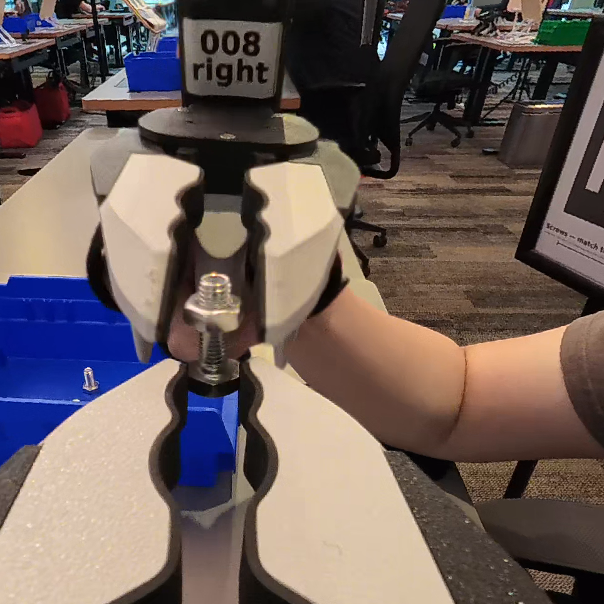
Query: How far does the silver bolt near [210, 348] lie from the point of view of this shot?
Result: 12.4cm
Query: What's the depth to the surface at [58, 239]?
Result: 96.1cm
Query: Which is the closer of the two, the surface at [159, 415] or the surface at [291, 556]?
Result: the surface at [291, 556]
